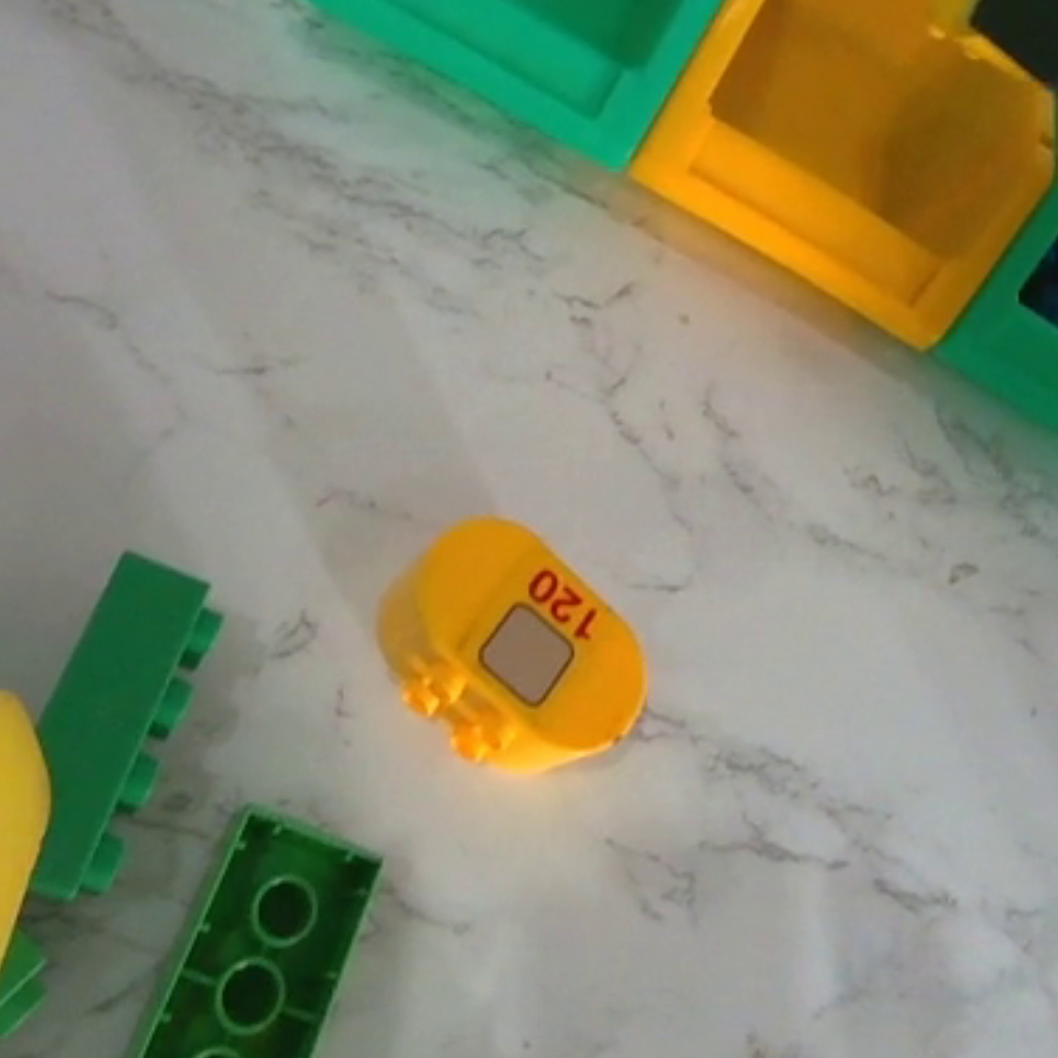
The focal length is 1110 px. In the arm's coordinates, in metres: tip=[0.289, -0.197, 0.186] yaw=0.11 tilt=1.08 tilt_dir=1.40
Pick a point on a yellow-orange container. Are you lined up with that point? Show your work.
Yellow-orange container: pixel (845, 125)
Going straight down, the gripper lands at: (225, 893)
Error right in the picture ≈ 0.196 m
Error up in the picture ≈ 0.295 m
Picture right, in the arm's axes = (cos(yaw), sin(yaw)) = (cos(0.11), sin(0.11)) = (0.994, 0.110)
Picture up, in the arm's axes = (-sin(yaw), cos(yaw)) = (-0.110, 0.994)
Move = error right × picture right + error up × picture up = 0.196 × (0.994, 0.110) + 0.295 × (-0.110, 0.994) = (0.162, 0.315) m
New position = tip + move = (0.289, -0.197) + (0.162, 0.315) = (0.451, 0.118) m
Distance to move = √(0.162² + 0.315²) = 0.354 m
Lined up (within 0.02 m)? 0.354 ≥ 0.02, so no
